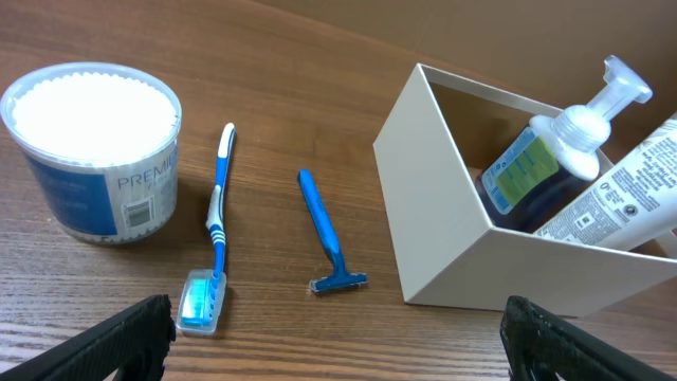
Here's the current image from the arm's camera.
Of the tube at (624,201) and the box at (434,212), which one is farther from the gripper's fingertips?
tube
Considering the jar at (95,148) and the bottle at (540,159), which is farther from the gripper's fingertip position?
bottle
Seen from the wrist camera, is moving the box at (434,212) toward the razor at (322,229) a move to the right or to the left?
left
